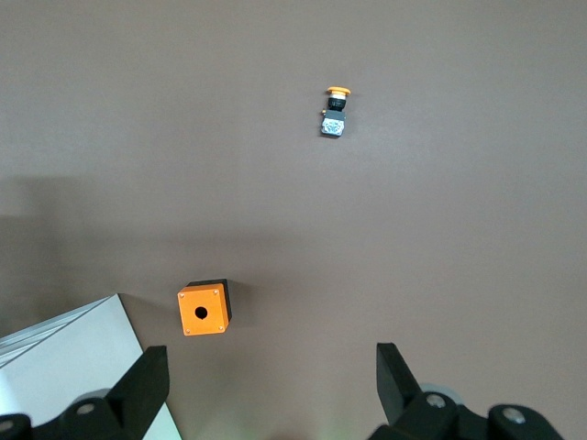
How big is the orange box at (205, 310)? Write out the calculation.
Real size ≈ 9.1 cm
Endpoints: (201, 281), (208, 333)
Size in the image = √((208 - 201)² + (333 - 281)²) = 52 px
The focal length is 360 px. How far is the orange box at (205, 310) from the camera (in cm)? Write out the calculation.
Distance from the camera = focal length × real size / size in the image = 360 × 9.1 / 52 = 63.0 cm
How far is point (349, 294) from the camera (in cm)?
65.2
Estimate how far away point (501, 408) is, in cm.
9.7
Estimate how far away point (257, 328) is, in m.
0.667
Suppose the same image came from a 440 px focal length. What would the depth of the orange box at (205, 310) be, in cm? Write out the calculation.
Distance from the camera = focal length × real size / size in the image = 440 × 9.1 / 52 = 77.0 cm
